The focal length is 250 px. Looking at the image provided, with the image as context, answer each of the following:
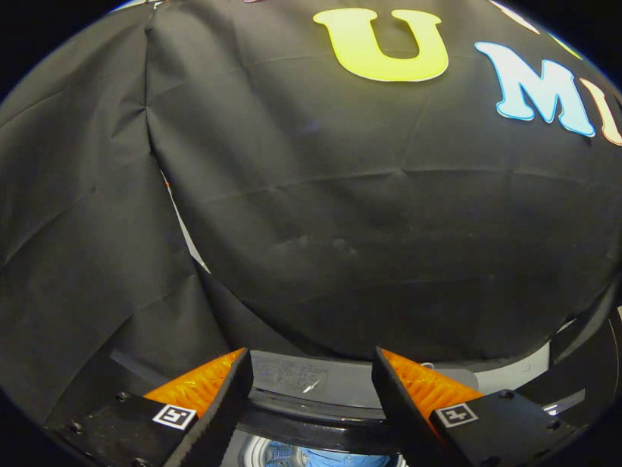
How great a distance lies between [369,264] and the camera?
69.9 centimetres

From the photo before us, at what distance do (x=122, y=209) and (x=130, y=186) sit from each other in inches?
2.68

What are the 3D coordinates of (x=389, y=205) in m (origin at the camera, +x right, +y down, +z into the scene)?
(0.200, -0.087, 0.616)

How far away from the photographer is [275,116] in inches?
21.52

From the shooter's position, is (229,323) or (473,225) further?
(229,323)

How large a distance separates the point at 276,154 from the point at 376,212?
307 millimetres

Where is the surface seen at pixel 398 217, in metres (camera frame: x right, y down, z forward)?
(0.228, -0.051, 0.626)

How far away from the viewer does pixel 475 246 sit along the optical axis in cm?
60.3

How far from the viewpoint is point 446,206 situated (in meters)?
0.583

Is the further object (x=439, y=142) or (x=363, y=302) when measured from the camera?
(x=363, y=302)

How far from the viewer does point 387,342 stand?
83.1 cm

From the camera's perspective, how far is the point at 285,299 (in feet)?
2.607

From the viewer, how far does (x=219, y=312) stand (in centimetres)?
72.3

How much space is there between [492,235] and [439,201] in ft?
0.679

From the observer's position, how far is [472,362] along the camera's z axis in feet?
2.622

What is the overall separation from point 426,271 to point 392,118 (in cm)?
49.6

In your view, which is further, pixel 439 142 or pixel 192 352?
pixel 192 352
